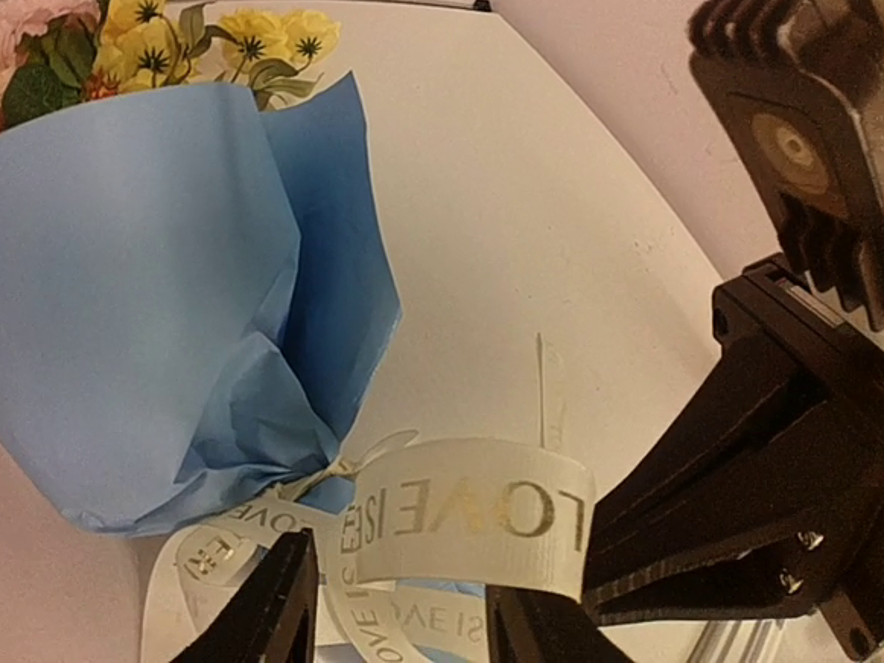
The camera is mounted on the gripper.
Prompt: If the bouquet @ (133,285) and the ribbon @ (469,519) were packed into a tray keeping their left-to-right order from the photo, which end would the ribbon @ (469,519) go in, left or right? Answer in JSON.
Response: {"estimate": "right"}

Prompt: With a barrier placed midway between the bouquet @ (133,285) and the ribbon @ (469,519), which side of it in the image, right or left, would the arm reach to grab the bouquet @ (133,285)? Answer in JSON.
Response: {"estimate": "left"}

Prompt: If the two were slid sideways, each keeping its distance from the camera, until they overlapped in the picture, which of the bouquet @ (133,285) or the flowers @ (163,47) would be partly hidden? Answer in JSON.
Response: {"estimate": "the flowers"}

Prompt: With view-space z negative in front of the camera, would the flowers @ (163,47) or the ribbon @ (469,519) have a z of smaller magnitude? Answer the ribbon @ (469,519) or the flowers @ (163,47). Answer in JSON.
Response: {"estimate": "the ribbon"}

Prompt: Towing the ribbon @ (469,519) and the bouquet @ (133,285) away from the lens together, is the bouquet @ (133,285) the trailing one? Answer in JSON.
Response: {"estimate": "no"}

